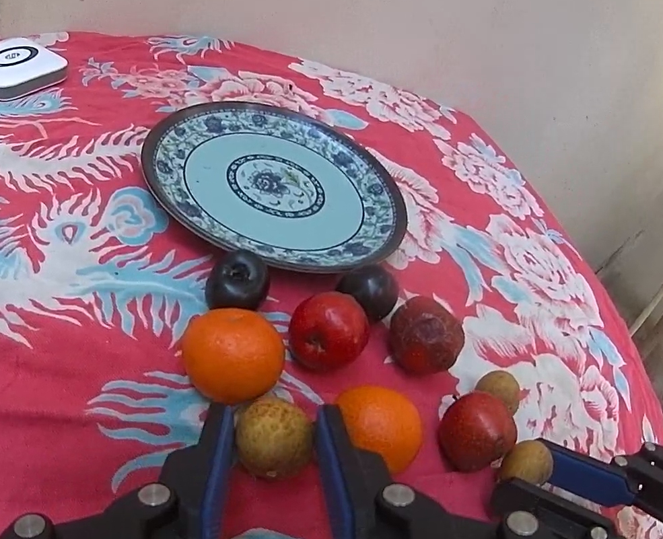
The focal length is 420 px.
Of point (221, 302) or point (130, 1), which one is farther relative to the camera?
point (130, 1)

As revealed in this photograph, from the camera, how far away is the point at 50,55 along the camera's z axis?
224mm

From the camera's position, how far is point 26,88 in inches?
8.00

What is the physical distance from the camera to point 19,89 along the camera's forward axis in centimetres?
19.8

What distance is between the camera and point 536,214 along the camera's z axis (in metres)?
0.377

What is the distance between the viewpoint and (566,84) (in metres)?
0.500

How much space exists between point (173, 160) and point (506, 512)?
0.754 feet

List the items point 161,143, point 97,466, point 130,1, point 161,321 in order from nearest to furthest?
point 97,466 → point 161,321 → point 161,143 → point 130,1

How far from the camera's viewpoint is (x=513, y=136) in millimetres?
558

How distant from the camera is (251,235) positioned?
0.191m

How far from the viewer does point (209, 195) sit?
0.655ft

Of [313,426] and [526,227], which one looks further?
[526,227]

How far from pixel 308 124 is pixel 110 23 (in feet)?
0.747

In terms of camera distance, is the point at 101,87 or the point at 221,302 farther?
the point at 101,87

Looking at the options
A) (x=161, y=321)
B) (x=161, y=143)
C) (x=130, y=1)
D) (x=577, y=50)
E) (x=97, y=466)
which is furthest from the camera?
(x=577, y=50)

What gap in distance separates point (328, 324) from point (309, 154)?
150 mm

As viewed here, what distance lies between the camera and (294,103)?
0.313 m

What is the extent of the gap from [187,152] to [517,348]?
219 mm

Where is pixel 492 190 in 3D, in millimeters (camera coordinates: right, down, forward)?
(150, -75, 360)

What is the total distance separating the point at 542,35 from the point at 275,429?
56.6 centimetres

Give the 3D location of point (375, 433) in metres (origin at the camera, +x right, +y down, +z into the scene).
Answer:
(0.015, 0.050, 0.120)

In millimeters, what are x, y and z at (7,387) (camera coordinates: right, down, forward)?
(-108, 38, 103)

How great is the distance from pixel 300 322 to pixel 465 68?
17.54 inches
